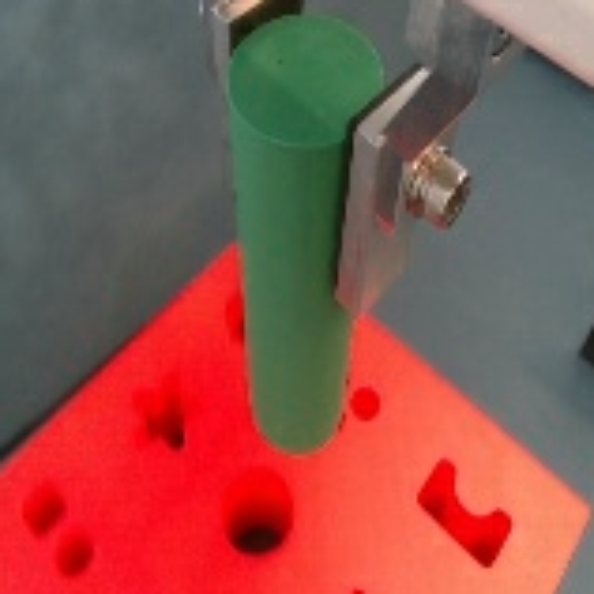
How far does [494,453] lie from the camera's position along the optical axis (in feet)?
1.002

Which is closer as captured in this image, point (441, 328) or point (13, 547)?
point (13, 547)

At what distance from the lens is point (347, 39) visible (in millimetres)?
129

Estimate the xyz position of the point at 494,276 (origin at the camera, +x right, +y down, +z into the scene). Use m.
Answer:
(0.145, -0.011, 0.439)

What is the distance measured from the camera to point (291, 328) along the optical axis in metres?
0.145

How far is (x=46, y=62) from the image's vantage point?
364 mm

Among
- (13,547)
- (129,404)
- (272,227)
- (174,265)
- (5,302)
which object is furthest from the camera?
(174,265)

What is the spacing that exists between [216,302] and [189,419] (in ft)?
0.205

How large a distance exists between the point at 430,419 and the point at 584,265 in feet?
0.681

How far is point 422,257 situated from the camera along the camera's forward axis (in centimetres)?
44.7

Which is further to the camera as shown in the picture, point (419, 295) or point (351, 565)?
point (419, 295)

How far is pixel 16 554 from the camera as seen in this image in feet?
0.880

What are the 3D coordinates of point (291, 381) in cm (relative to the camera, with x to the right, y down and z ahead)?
(-0.2, 1.7, 16.0)

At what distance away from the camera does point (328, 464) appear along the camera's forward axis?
0.979 ft

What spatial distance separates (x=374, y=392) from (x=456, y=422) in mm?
45

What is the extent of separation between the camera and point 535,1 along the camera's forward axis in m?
0.069

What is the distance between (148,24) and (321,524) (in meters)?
0.275

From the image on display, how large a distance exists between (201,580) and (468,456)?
0.142 metres

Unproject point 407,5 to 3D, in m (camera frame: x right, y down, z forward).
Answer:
(0.096, -0.190, 0.526)

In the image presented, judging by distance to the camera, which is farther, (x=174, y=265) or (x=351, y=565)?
(x=174, y=265)

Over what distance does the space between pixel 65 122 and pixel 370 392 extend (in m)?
0.228

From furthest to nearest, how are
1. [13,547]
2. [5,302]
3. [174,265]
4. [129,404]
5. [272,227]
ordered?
[174,265]
[5,302]
[129,404]
[13,547]
[272,227]

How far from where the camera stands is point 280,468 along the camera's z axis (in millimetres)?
295
